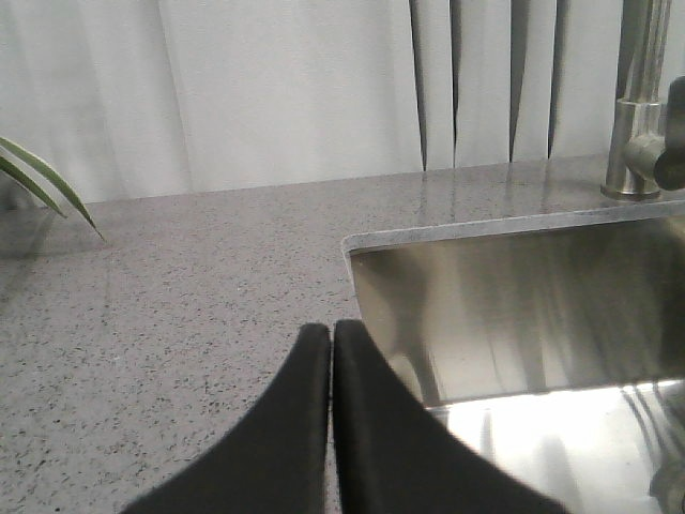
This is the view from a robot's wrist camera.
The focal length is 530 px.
distant one of the surface at [242, 336], the surface at [490, 63] ... The surface at [490, 63]
estimated depth of the surface at [480, 172] ... 61.9 cm
lens-to-surface at [140, 104] distance ... 58.3 cm
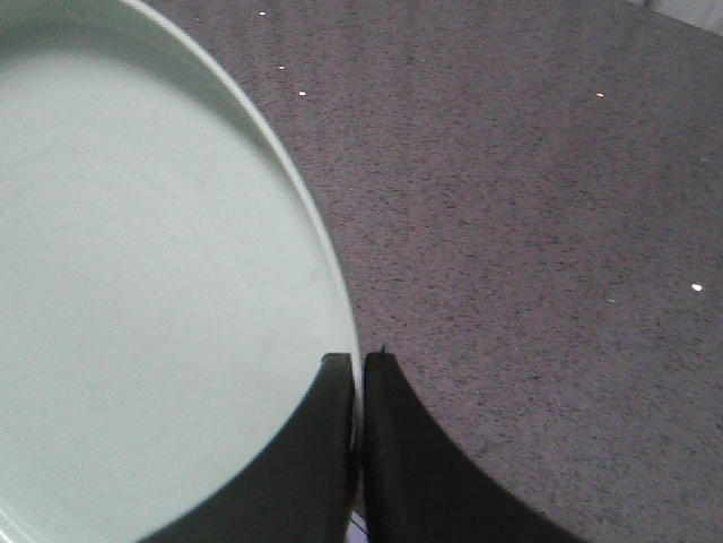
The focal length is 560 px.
distant one of the surface at [395, 157], the surface at [475, 458] ... The surface at [395, 157]
estimated depth of the surface at [327, 103] ... 56.7 cm
lens-to-surface at [48, 390] distance ... 16.7 cm
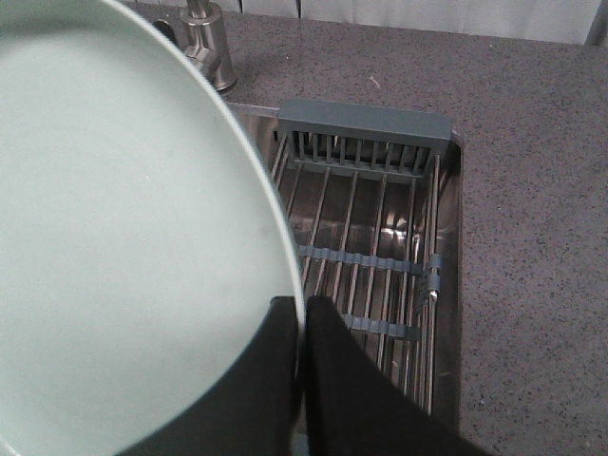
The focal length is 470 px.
distant one of the surface at [492, 311], the surface at [71, 16] ... The surface at [492, 311]
estimated depth of the surface at [427, 19] ... 60.0 cm
lens-to-surface at [486, 298] distance ... 38.7 cm
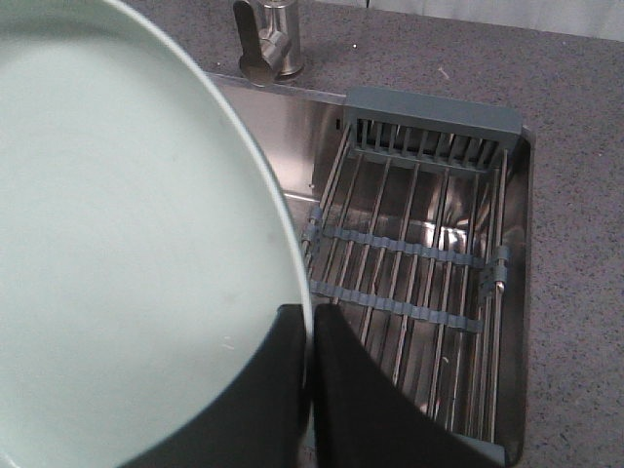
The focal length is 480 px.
distant one of the surface at [475, 243], the surface at [516, 300] ... The surface at [475, 243]
estimated depth of the surface at [554, 415] ... 33.9 cm
lens-to-surface at [208, 378] distance ... 14.7 cm
